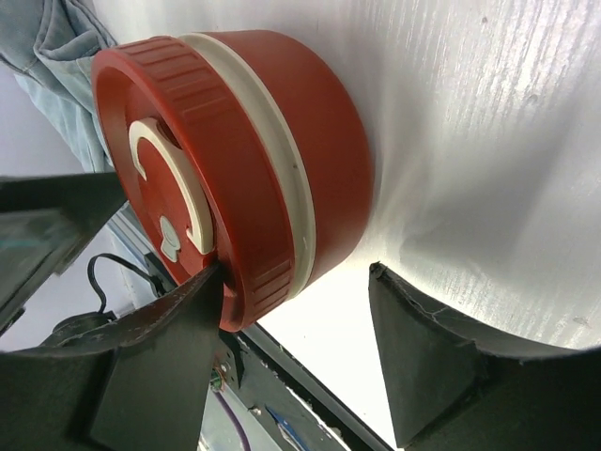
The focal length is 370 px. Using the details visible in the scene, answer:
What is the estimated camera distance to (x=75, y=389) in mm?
51

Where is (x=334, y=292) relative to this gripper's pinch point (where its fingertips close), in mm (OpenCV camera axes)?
(20, 19, 48)

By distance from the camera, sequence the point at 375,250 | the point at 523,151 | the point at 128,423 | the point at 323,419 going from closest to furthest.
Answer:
the point at 128,423 → the point at 523,151 → the point at 375,250 → the point at 323,419

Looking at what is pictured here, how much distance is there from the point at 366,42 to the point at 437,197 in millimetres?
58

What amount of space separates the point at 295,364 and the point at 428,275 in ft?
0.570

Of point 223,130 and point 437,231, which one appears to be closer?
point 223,130

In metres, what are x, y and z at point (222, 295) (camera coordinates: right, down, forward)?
(-0.030, 0.026, 0.139)

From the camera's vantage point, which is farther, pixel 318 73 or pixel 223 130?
pixel 318 73

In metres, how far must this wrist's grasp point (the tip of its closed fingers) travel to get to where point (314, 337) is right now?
0.102

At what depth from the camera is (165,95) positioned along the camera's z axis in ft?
0.345

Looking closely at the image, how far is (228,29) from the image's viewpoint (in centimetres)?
17.5

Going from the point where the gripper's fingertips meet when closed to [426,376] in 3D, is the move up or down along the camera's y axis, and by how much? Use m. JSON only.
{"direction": "down", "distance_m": 0.017}

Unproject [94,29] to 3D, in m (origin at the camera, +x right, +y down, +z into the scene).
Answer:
(-0.164, -0.157, 0.289)

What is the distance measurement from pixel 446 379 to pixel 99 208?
0.197 metres

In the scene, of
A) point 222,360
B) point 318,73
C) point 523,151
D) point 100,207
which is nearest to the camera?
point 523,151

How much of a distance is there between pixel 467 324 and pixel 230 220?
0.068 metres

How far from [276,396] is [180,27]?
0.952 ft

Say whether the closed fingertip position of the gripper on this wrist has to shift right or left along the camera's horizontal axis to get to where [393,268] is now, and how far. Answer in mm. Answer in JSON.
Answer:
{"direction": "right", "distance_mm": 42}

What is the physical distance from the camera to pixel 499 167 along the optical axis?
0.108 meters

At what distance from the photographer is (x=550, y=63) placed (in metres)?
0.089

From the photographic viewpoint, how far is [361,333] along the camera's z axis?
194 millimetres

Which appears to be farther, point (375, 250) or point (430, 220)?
point (375, 250)

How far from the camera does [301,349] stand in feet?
0.837

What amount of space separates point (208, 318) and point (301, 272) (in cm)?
3.6

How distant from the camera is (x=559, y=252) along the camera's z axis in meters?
0.104

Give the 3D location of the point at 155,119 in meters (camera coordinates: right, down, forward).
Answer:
(-0.051, -0.038, 0.129)

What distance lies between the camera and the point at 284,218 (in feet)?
0.385
